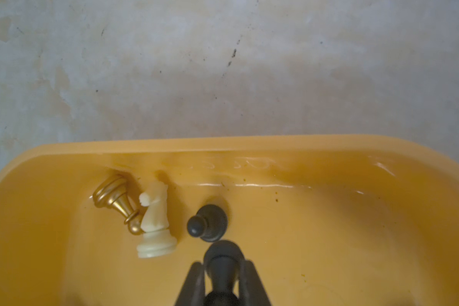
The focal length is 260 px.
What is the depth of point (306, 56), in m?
0.177
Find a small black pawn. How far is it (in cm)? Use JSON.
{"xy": [208, 224], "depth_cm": 15.5}
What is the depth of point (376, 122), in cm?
15.5
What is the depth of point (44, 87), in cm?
24.2
